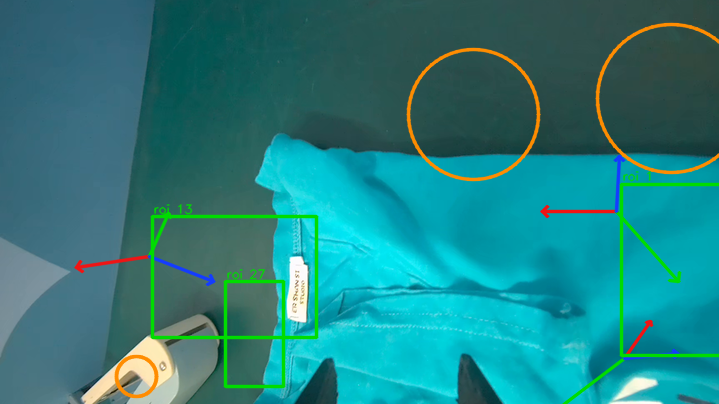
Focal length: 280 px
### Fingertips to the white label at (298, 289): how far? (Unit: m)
0.116 m

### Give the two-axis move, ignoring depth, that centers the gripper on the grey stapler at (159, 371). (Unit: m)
left: 0.175 m; down: 0.116 m

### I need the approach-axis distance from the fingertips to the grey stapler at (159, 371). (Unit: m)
0.071 m

